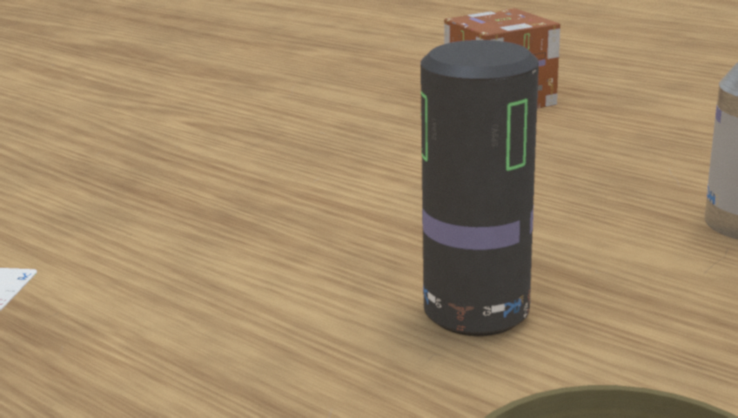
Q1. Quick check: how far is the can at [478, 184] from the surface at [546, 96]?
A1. About 36.7 cm.

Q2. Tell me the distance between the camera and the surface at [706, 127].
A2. About 75.0 cm.

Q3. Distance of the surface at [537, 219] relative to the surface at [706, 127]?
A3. About 21.2 cm.

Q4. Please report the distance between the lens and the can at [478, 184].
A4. About 45.5 cm.

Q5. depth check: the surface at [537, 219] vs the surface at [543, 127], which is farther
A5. The surface at [543, 127].

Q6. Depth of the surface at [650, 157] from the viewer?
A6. About 70.0 cm.

